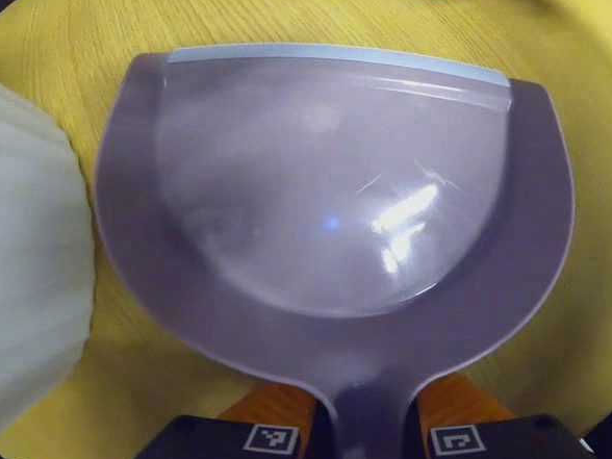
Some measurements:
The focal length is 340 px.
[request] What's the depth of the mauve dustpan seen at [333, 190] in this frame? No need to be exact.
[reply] 15 centimeters
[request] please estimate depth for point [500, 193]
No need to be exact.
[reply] 15 centimeters
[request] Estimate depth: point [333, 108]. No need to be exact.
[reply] 16 centimeters
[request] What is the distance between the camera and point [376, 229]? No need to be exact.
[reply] 15 centimeters
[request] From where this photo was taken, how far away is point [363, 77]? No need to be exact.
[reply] 15 centimeters
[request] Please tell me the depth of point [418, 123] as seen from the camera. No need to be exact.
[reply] 15 centimeters
